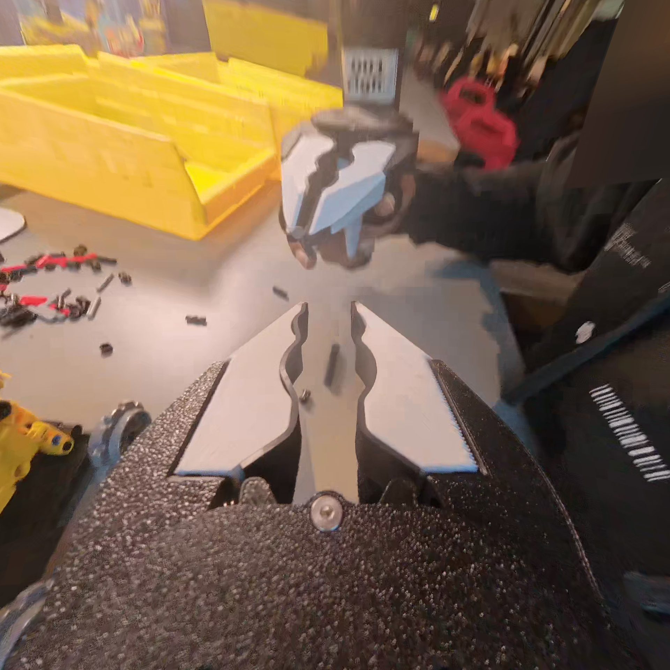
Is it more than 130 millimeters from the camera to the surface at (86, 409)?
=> yep
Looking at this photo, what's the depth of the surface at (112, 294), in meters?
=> Maybe 0.250 meters.
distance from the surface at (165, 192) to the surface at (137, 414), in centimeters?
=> It comes to 22.8 centimeters.
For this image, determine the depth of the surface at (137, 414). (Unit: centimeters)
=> 16.1 centimeters or so.
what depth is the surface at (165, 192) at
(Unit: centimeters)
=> Depth: 27.8 centimeters.
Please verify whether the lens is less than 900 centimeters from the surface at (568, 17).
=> yep
